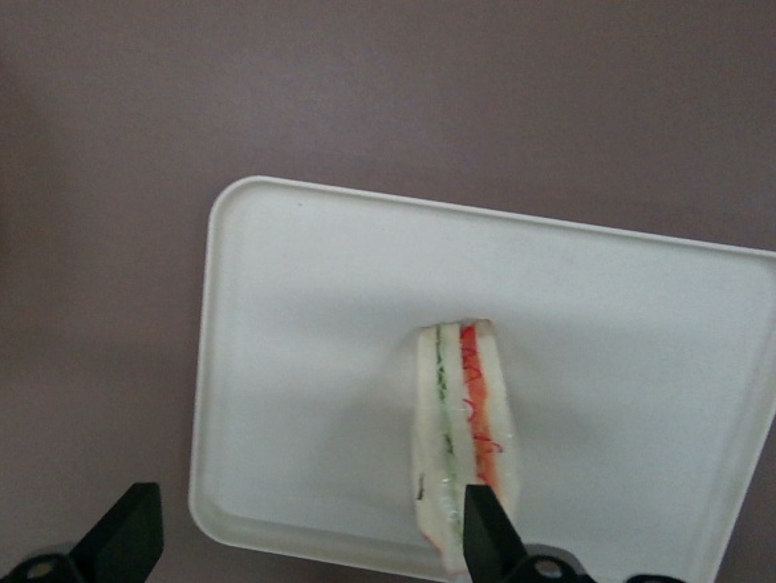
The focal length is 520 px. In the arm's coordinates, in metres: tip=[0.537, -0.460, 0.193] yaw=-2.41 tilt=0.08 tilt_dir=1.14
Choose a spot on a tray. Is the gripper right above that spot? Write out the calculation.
Tray: at (313, 345)
Going straight down, the gripper lands at: (355, 348)
Gap right in the picture ≈ -0.029 m
Gap up in the picture ≈ 0.002 m
Picture right, in the arm's axes = (cos(yaw), sin(yaw)) = (cos(-2.41), sin(-2.41)) = (-0.744, -0.668)
Picture up, in the arm's axes = (-sin(yaw), cos(yaw)) = (0.668, -0.744)
Move = gap right × picture right + gap up × picture up = -0.029 × (-0.744, -0.668) + 0.002 × (0.668, -0.744) = (0.023, 0.018) m
Goal = tip + move = (0.537, -0.460) + (0.023, 0.018) = (0.560, -0.442) m
Length of the move = √(0.023² + 0.018²) = 0.029 m
Lined up (within 0.02 m)? 0.029 ≥ 0.02, so no
